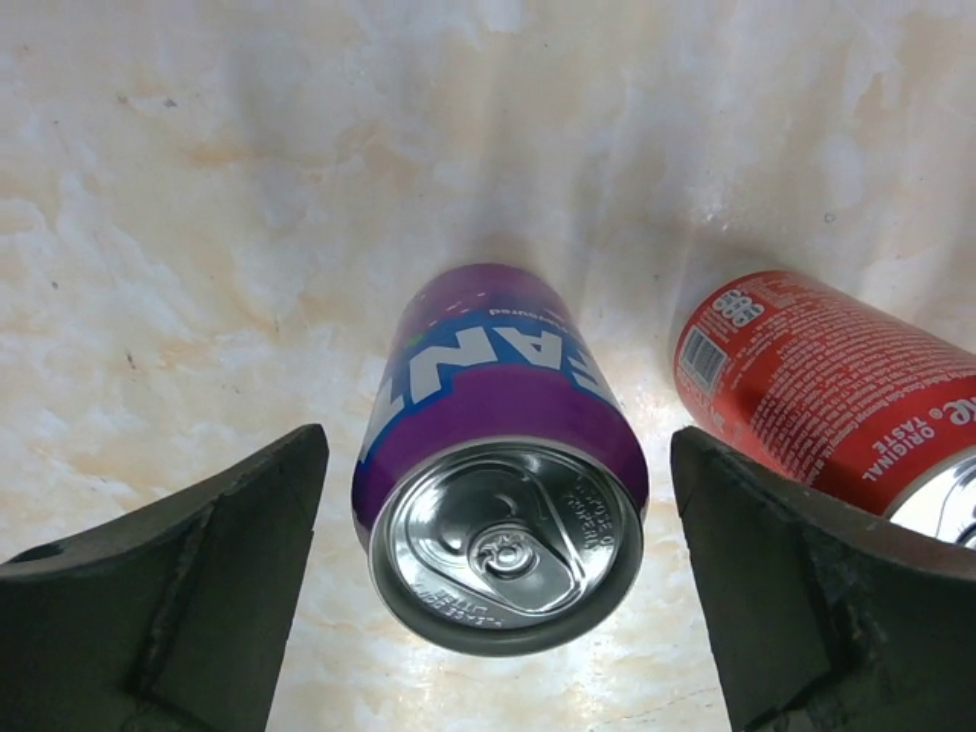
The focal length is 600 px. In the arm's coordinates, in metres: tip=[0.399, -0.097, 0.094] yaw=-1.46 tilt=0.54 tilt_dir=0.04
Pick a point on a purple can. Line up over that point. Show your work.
Purple can: pixel (499, 484)
Spot straight below the gripper: (499, 443)
Offset right in the image ≈ -0.001 m
Offset up in the image ≈ 0.009 m, after correcting for the viewing angle (in raw pixels, the point is below the landing spot)
Image right, in the arm's axes = (cos(yaw), sin(yaw)) = (cos(-1.46), sin(-1.46)) = (0.111, -0.994)
Image up, in the arm's axes = (-sin(yaw), cos(yaw)) = (0.994, 0.111)
Move = offset right × image right + offset up × image up = -0.001 × (0.111, -0.994) + 0.009 × (0.994, 0.111) = (0.009, 0.002) m
Target = tip + move = (0.399, -0.097) + (0.009, 0.002) = (0.408, -0.095) m
Distance to move = √(0.009² + 0.002²) = 0.009 m
Lined up before the move (within 0.02 m)? 0.009 < 0.02, so yes
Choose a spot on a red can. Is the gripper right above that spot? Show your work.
Red can: pixel (848, 400)
Spot straight below the gripper: (499, 443)
Offset right in the image ≈ 0.078 m
Offset up in the image ≈ 0.015 m
Image right, in the arm's axes = (cos(yaw), sin(yaw)) = (cos(-1.46), sin(-1.46)) = (0.111, -0.994)
Image up, in the arm's axes = (-sin(yaw), cos(yaw)) = (0.994, 0.111)
Move = offset right × image right + offset up × image up = 0.078 × (0.111, -0.994) + 0.015 × (0.994, 0.111) = (0.024, -0.076) m
Target = tip + move = (0.399, -0.097) + (0.024, -0.076) = (0.423, -0.173) m
Distance to move = √(0.024² + (-0.076)²) = 0.080 m
Lined up (within 0.02 m)? 0.080 ≥ 0.02, so no
